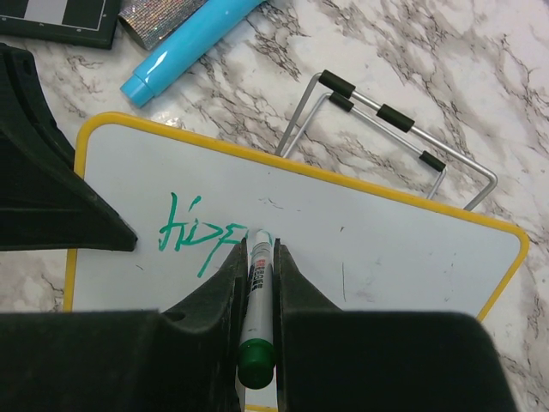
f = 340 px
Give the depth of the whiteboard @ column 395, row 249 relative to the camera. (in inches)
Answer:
8.7 inches.
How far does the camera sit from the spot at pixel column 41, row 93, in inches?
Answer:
7.5 inches.
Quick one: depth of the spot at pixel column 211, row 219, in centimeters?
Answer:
20.3 centimeters.
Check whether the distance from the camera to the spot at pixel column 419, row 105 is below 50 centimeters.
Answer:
Yes.
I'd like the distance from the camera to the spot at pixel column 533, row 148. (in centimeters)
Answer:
37.5 centimeters.
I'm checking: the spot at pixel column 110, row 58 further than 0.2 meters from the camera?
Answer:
Yes.
